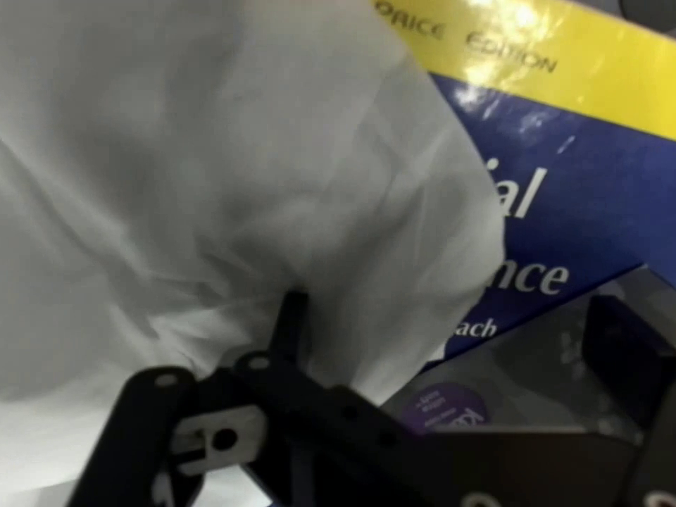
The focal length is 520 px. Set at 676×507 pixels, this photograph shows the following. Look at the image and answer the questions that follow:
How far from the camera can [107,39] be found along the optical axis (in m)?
0.123

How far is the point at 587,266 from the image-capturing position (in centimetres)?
17.5

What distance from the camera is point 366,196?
0.138 metres

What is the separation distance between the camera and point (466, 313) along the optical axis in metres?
0.164

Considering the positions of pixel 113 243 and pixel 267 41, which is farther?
pixel 113 243

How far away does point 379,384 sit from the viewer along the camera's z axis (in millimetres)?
161

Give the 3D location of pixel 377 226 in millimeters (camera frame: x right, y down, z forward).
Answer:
(11, -8, 143)

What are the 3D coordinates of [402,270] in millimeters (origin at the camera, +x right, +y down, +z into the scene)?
(18, 5, 147)

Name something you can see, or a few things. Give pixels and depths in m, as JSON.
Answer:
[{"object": "white cloth", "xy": [163, 176], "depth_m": 0.138}, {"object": "dark blue book", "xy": [605, 176], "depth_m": 0.157}]

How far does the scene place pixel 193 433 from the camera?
108 mm

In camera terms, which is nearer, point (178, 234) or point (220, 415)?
point (220, 415)

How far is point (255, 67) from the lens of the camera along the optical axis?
0.124 meters

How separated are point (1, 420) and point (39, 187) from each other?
0.079m

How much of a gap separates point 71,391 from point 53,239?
53 millimetres

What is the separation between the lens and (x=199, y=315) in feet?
0.519

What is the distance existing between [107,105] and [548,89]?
11.4 cm

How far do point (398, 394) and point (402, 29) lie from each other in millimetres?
117

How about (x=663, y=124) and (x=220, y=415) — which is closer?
(x=220, y=415)
